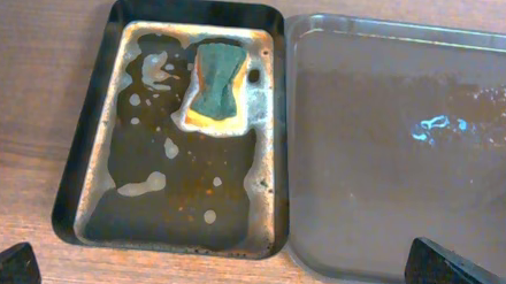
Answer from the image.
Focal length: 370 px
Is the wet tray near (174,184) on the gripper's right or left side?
left
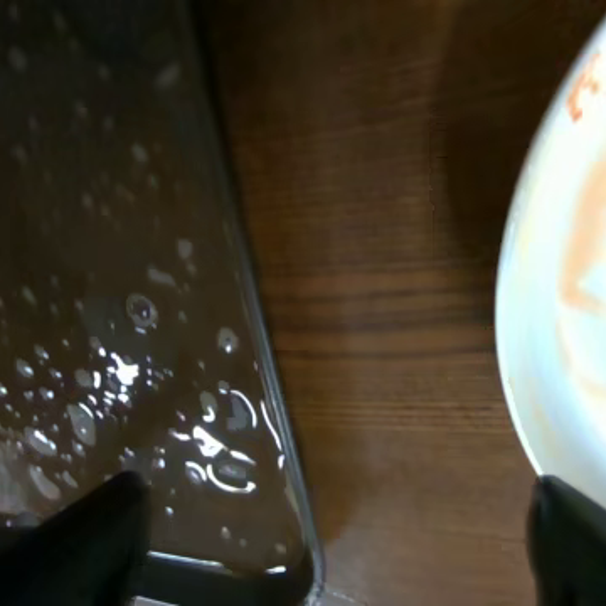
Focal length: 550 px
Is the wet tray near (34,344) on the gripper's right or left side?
left
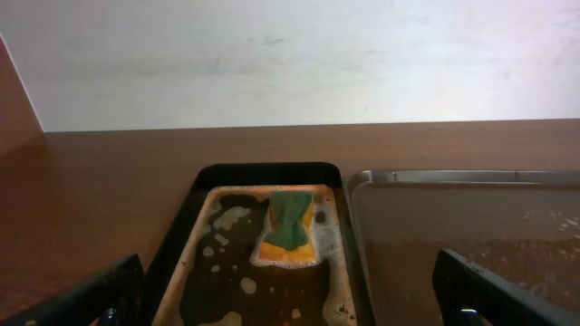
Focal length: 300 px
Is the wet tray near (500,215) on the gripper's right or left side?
right
